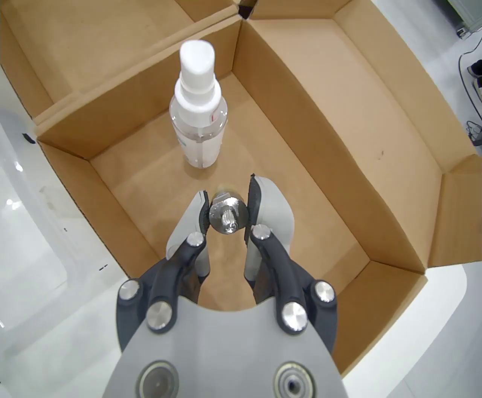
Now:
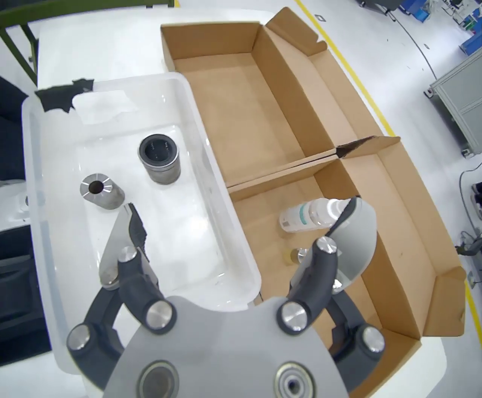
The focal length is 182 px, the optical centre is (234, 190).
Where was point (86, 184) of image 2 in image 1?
out of view
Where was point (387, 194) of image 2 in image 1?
[353, 71]
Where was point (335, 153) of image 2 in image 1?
[237, 12]
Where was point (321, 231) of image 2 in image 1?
[258, 154]
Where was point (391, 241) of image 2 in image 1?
[362, 138]
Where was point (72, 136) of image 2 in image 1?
out of view
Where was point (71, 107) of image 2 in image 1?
out of view
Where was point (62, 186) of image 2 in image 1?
out of view
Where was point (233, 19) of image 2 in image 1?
out of view
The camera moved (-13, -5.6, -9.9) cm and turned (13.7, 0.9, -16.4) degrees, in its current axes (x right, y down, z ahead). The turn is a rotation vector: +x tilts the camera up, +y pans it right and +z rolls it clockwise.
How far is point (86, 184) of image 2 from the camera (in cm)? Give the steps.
In image 1: out of view, so can't triangulate
Depth ≈ 22.4 cm
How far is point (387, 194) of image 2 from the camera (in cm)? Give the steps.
In image 1: (353, 71)
Lens distortion: too large to triangulate
Depth ≈ 34.8 cm
